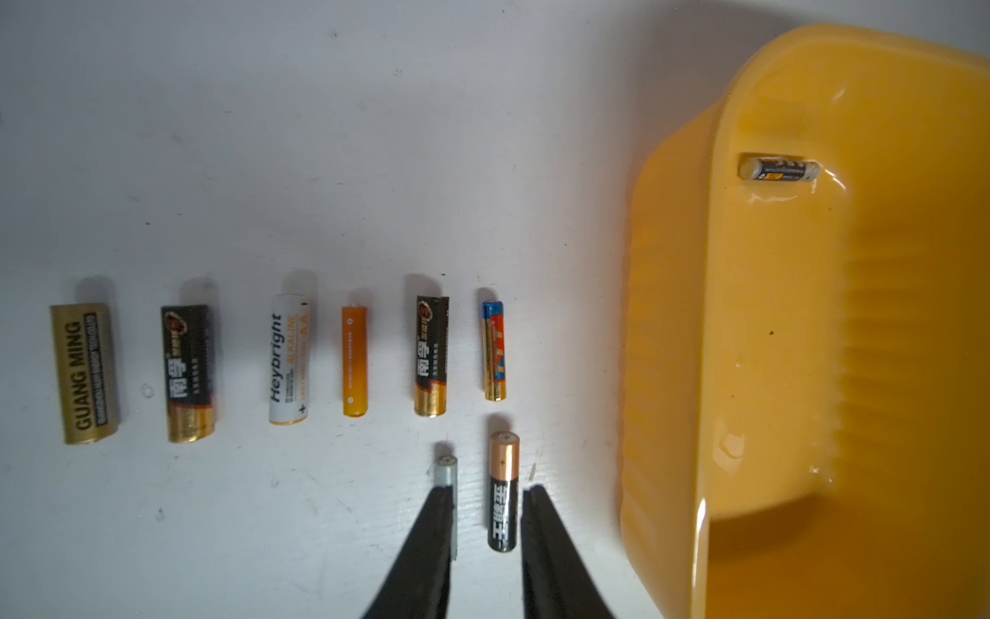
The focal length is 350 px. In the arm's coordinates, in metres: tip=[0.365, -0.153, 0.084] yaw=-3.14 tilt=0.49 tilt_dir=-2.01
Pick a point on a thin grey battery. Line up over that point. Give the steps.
Thin grey battery: at (447, 468)
Where the gripper would land: (457, 414)
Gap right in the image ≈ -0.006 m
Gap up in the image ≈ -0.019 m
Image right, in the arm's axes = (cos(yaw), sin(yaw)) = (cos(-3.14), sin(-3.14)) = (-1.000, -0.002)
Image up, in the arm's axes = (-sin(yaw), cos(yaw)) = (0.002, -1.000)
Move = gap right × image right + gap up × image up = -0.006 × (-1.000, -0.002) + (-0.019) × (0.002, -1.000) = (0.006, 0.019) m
Target = tip + move = (0.365, -0.153) + (0.006, 0.019) = (0.371, -0.134) m
Length of the move = √(0.006² + 0.019²) = 0.01992 m
Lined up to begin with (within 0.02 m)? 0.01992 < 0.02, so yes
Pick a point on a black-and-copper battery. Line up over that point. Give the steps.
Black-and-copper battery: at (502, 482)
Where the gripper would land: (457, 414)
Gap right in the image ≈ 0.019 m
Gap up in the image ≈ -0.026 m
Image right, in the arm's axes = (cos(yaw), sin(yaw)) = (cos(-3.14), sin(-3.14)) = (-1.000, -0.002)
Image up, in the arm's axes = (-sin(yaw), cos(yaw)) = (0.002, -1.000)
Move = gap right × image right + gap up × image up = 0.019 × (-1.000, -0.002) + (-0.026) × (0.002, -1.000) = (-0.019, 0.026) m
Target = tip + move = (0.365, -0.153) + (-0.019, 0.026) = (0.346, -0.127) m
Length of the move = √((-0.019)² + 0.026²) = 0.032 m
Lined up to begin with (within 0.02 m)? 0.032 ≥ 0.02, so no
